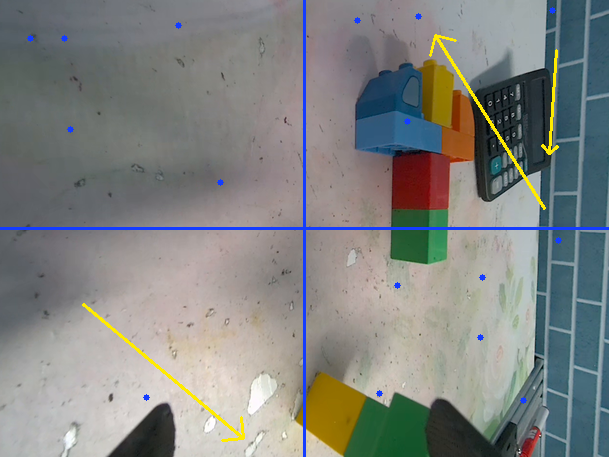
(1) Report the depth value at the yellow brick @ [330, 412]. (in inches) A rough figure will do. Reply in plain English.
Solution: Looking through the camera, the yellow brick @ [330, 412] is about 8in away.
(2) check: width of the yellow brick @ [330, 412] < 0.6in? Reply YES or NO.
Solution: NO
